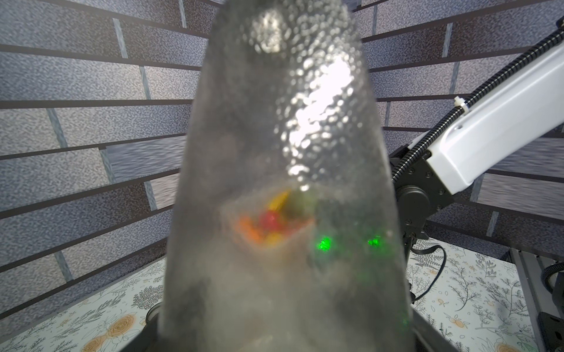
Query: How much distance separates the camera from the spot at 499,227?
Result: It's about 52.3 centimetres away.
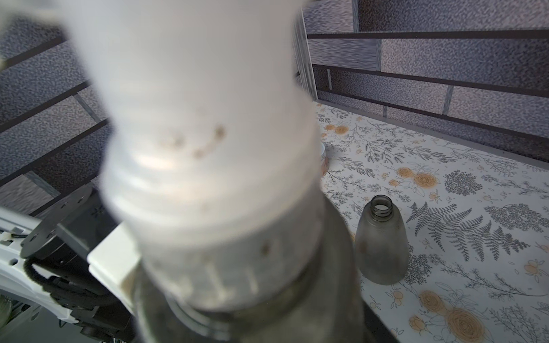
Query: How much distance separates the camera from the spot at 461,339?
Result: It's about 31.9 centimetres away.
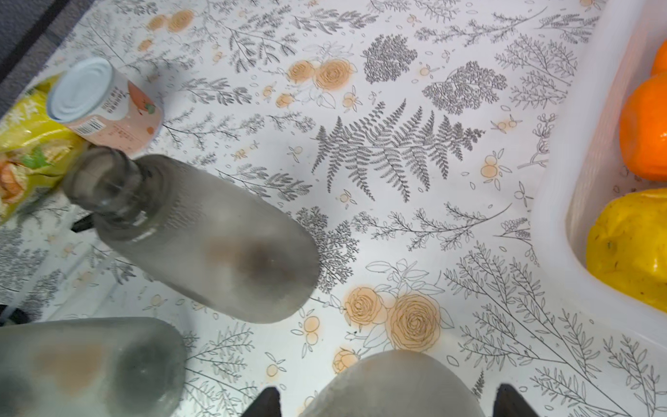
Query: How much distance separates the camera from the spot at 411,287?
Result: It's about 23.8 centimetres away.
